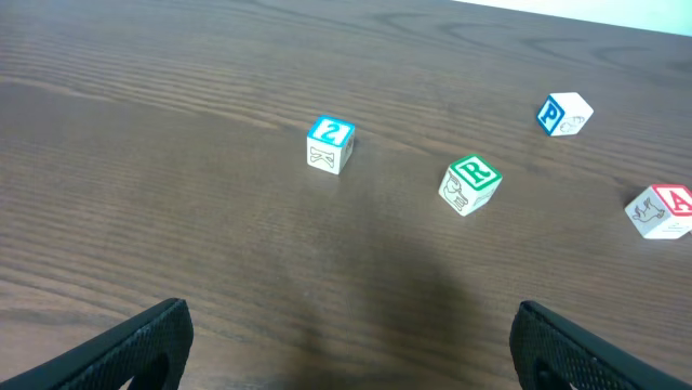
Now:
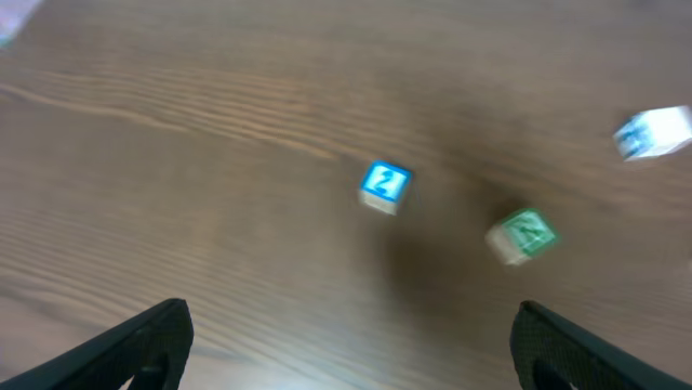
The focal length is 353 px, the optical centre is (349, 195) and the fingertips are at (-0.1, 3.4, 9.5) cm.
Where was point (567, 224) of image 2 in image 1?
[507, 183]
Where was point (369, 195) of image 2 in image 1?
[314, 144]
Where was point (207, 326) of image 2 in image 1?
[99, 289]
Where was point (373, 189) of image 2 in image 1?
[320, 138]
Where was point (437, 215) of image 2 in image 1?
[383, 173]
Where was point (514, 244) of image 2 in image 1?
[463, 184]
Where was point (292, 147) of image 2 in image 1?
[231, 118]
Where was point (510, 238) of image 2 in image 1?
[459, 180]
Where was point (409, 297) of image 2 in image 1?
[357, 248]
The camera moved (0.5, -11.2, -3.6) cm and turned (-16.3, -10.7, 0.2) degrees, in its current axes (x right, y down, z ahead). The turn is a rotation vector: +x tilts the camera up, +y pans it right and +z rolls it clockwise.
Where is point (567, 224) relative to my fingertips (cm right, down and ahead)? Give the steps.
In image 1: (507, 183)
Lens distortion: small
Without the rotation = (507, 183) rotated by (16.3, 10.7, -0.2) degrees = (607, 70)
Disparity in y = 70 - 224 = -154 px
Pixels from centre = 70 - 195 = -125 px
Depth = (focal length · move down - pixels from centre · move ahead) / disparity = (353 · (-11.2) - (-125) · (-3.6)) / (-154) = (-3953.6 - 450) / (-154) = -4403.6 / (-154) = 28.6 cm
Right of the camera ≈ 17.9 cm
Down from the camera ≈ 2.4 cm
From the fingertips = (right, down, depth) - fingertips = (17.9, 2.4, 28.6) - (-0.1, 3.4, 9.5) = (18.0, -1.0, 19.1) cm
Would closing now pinch that exact spot? no
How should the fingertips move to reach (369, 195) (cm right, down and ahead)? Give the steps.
In image 1: (314, 144)
Lens distortion: small
Without the rotation = (314, 144) rotated by (16.3, 10.7, -0.2) degrees = (380, 34)
Disparity in y = 34 - 195 = -161 px
Pixels from centre = 34 - 195 = -161 px
Depth = (focal length · move down - pixels from centre · move ahead) / disparity = (353 · (-11.2) - (-161) · (-3.6)) / (-161) = (-3953.6 - 579.6) / (-161) = -4533.2 / (-161) = 28.2 cm
Right of the camera = (x - centre x) · depth / focal length = (369 - 349) · 28.2 / 353 = 1.6 cm
Down from the camera = (y - centre y) · depth / focal length = (195 - 195) · 28.2 / 353 = 0.0 cm
From the fingertips = (right, down, depth) - fingertips = (1.6, 0.0, 28.2) - (-0.1, 3.4, 9.5) = (1.7, -3.4, 18.7) cm
Would closing now pinch that exact spot? no
